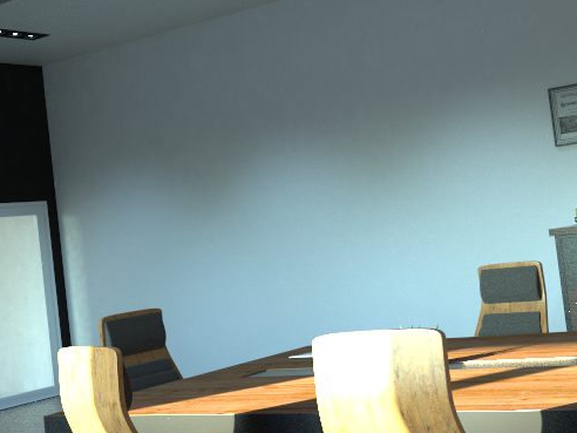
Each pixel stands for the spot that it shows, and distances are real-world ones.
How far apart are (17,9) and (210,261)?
310 centimetres

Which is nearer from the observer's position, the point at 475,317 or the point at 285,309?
the point at 475,317

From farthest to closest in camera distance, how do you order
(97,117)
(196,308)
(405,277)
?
(97,117), (196,308), (405,277)

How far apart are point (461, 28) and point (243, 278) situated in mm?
3393

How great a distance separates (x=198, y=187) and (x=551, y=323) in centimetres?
404

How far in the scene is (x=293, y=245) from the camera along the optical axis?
1010 cm

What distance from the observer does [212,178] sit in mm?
10693

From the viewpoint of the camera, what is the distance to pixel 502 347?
14.8ft

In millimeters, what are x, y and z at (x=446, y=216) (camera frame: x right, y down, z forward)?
(1386, 1, 9059)

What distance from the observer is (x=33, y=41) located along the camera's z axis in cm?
1083

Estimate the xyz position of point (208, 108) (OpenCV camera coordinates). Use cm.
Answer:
(-81, -110, 1068)

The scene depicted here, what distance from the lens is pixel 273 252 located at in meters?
10.3

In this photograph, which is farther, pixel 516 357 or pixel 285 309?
pixel 285 309

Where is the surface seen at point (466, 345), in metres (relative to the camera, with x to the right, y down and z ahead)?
(0.82, 0.60, 4.79)

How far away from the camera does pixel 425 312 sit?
30.3ft

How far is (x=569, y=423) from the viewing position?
9.64 feet

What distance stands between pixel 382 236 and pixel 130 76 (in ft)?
11.7

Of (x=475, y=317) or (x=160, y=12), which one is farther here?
(x=160, y=12)

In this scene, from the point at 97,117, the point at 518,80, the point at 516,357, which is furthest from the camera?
the point at 97,117

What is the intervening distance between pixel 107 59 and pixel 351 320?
4122 millimetres

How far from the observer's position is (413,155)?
9229 mm

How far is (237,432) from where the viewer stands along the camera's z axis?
370 cm

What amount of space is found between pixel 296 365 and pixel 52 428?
1157 mm
